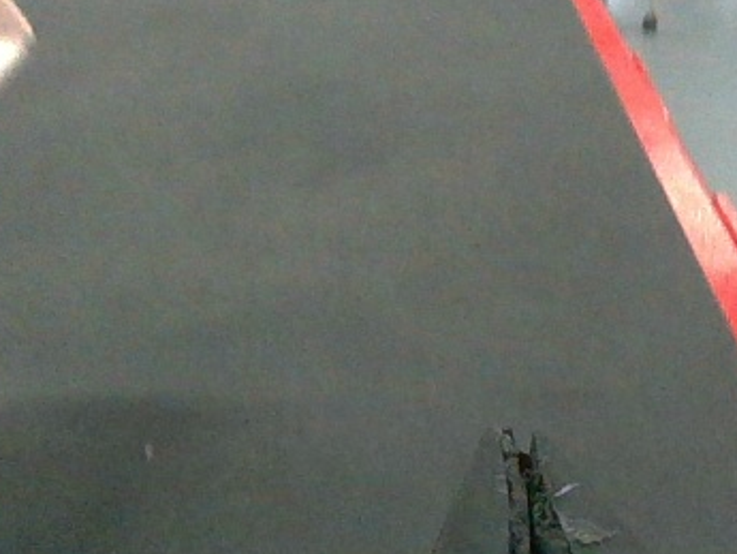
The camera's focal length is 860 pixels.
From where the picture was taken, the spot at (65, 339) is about 47 centimeters away.
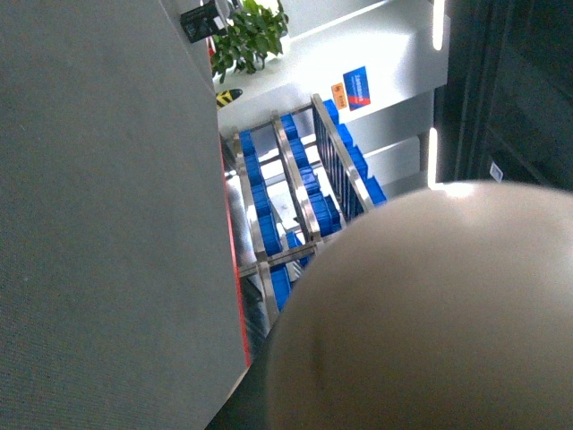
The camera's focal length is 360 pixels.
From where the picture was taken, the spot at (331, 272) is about 9 centimeters away.
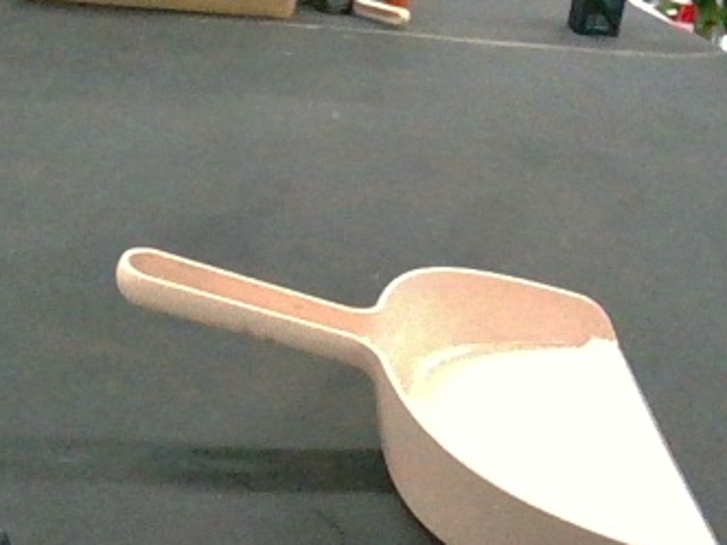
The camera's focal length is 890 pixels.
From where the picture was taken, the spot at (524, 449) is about 45 centimeters away.
